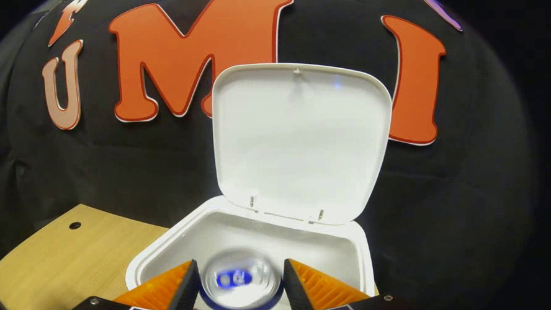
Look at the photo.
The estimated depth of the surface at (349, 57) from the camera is 261 mm.
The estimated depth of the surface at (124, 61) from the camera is 249 mm.
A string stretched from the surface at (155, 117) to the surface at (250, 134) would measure 218 mm.
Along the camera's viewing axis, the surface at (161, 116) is 307 mm out.
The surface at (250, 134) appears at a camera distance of 211 mm.
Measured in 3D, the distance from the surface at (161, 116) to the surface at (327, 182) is 297 mm.
